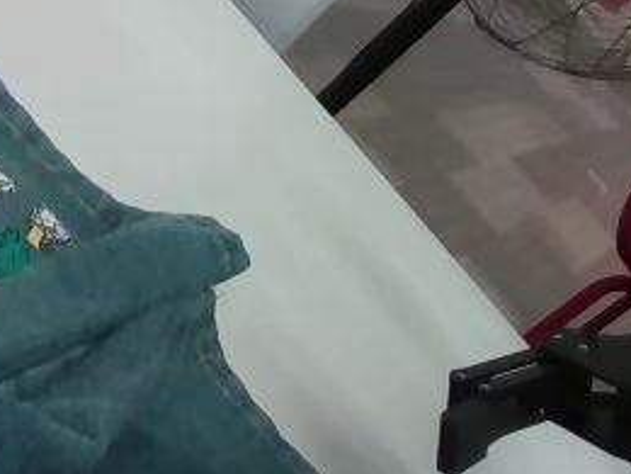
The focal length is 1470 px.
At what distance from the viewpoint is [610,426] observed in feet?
1.50

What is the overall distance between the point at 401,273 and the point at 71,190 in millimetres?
271

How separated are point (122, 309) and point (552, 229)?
3.60 meters

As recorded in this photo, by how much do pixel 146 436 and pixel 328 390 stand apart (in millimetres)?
173

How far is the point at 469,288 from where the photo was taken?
85.6 cm

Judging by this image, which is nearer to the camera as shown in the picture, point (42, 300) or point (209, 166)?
point (42, 300)

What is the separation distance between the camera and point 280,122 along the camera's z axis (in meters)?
0.81

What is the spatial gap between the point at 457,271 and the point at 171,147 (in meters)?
0.25

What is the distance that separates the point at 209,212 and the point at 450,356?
169mm

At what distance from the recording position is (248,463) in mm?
481

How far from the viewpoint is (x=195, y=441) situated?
466mm

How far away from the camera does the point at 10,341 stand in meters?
0.41

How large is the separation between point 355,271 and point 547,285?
2.91 m

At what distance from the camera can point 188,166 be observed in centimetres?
66.5

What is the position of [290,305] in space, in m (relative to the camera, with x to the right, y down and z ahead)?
(-0.011, 0.030, 0.641)

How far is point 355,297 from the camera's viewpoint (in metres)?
0.71

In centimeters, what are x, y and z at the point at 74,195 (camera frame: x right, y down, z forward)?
(-9.1, -1.6, 55.5)

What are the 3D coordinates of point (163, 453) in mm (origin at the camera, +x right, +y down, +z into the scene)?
(-46, 66, 448)

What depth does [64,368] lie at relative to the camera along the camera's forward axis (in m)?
0.44
